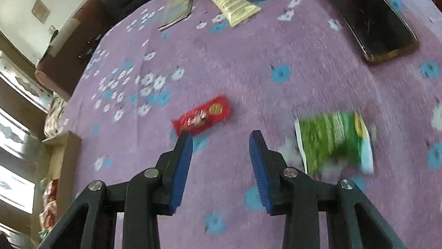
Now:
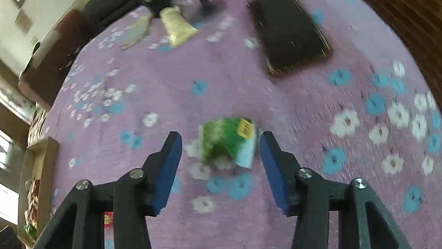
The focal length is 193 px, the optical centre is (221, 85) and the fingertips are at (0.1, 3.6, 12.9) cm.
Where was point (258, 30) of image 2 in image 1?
[339, 11]
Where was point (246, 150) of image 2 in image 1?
[364, 151]
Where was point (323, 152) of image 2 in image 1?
[429, 147]
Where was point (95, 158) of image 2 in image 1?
[133, 159]
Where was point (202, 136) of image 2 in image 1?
[300, 134]
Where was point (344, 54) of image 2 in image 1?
[429, 45]
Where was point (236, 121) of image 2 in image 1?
[351, 116]
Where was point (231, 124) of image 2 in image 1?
[347, 119]
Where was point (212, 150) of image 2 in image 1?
[333, 152]
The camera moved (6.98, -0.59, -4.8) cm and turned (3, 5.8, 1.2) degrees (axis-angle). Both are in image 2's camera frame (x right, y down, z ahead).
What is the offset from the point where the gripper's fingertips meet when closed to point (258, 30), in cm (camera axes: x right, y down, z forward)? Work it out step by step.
Match in image 1: (339, 11)
Lens distortion: too large to triangulate
Depth by eye ~ 24.7 cm
Right of the camera ~ 5.0 cm
Down from the camera ~ -7.3 cm
From the fingertips = (right, down, depth) - fingertips = (5.0, -7.3, 24.7) - (0.1, 3.6, 12.9) = (4.9, -10.9, 11.8) cm
Between the fingers? no
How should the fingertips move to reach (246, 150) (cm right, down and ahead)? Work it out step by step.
Match in image 1: (364, 151)
Lens distortion: too large to triangulate
Depth by eye ~ 15.7 cm
Right of the camera ~ 2.1 cm
Down from the camera ~ 5.6 cm
From the fingertips = (right, down, depth) - fingertips = (2.1, 5.6, 15.7) - (0.1, 3.6, 12.9) = (2.0, 2.0, 2.8) cm
Between the fingers? no
